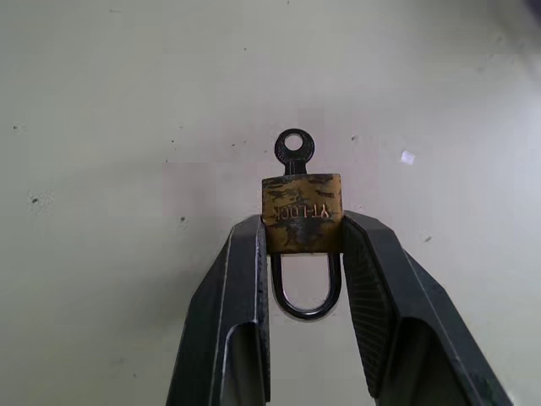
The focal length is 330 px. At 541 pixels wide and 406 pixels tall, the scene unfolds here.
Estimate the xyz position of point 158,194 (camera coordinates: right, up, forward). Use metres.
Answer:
(-0.037, 0.003, 0.113)

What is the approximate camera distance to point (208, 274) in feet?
0.233

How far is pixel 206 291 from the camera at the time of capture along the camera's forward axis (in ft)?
0.221

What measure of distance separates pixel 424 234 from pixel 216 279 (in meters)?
0.093

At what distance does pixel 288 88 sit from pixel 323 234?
70 millimetres

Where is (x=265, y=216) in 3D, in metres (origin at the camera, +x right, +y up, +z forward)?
(0.000, -0.004, 0.097)

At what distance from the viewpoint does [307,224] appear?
9.4cm

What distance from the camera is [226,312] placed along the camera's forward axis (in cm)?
6.2

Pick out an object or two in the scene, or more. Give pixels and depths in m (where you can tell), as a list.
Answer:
- small dark key [294, 150]: 0.103 m
- silvery shackle [306, 296]
- brass padlock [301, 213]: 0.095 m

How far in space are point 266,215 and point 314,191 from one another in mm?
15

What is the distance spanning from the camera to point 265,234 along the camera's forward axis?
9.3cm

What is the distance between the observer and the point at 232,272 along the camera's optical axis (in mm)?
70

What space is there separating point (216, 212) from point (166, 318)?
0.037 metres

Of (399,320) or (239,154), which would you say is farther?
(239,154)

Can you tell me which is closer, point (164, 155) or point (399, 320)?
point (399, 320)

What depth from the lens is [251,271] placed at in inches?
2.78

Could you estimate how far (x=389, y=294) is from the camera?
6.3 centimetres

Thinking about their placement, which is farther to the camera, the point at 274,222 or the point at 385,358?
the point at 274,222
